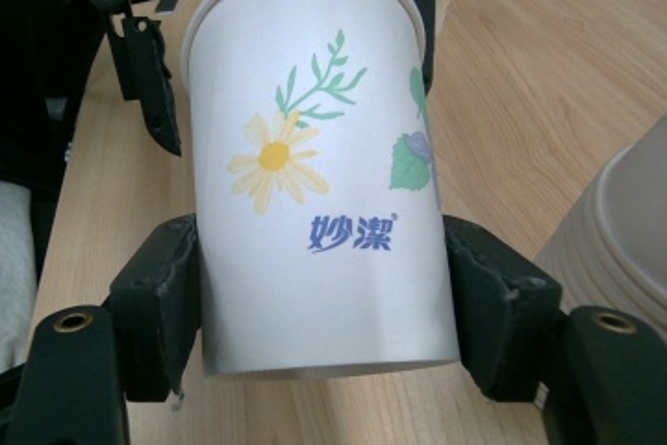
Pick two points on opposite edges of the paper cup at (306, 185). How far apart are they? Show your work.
Physical span: about 4.8 cm
Edges: (197, 194), (432, 176)
Apparent span = sqrt((432 - 197)^2 + (194 - 176)^2) = 236 px
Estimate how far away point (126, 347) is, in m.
0.067
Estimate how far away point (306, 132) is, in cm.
7.5
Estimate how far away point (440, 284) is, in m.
0.076
